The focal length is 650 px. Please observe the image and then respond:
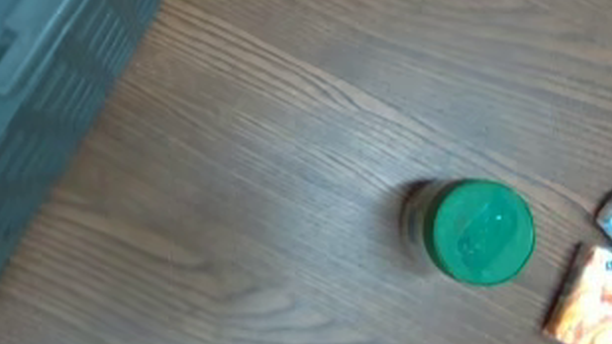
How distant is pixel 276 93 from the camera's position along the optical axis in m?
0.477

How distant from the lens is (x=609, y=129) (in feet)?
1.640

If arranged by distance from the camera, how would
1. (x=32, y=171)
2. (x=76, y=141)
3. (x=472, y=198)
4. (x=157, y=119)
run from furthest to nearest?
1. (x=157, y=119)
2. (x=76, y=141)
3. (x=472, y=198)
4. (x=32, y=171)

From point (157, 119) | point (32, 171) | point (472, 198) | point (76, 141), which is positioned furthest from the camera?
point (157, 119)

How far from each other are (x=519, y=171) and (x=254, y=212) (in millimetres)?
203

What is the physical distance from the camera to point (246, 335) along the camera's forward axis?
0.471 m

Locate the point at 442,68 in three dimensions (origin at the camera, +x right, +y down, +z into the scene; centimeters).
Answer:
(10.4, -8.0, 48.9)

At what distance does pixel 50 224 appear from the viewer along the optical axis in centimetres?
46.0

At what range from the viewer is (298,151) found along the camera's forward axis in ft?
1.566

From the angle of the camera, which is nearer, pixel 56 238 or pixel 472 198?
pixel 472 198

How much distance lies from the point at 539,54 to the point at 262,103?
0.219 metres

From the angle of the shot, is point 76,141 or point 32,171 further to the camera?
point 76,141

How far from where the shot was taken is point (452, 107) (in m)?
0.489

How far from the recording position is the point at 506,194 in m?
0.403

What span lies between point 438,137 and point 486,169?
43 millimetres

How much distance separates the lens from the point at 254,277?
0.472 m

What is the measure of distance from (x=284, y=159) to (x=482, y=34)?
0.181m

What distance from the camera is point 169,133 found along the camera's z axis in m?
0.469

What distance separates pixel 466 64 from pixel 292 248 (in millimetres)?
192

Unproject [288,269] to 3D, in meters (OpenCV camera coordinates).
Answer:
(-0.013, 0.070, 0.475)

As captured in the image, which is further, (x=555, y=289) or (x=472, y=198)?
(x=555, y=289)

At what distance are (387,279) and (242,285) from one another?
106mm

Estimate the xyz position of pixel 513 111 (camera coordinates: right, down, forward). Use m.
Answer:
(0.159, -0.047, 0.493)
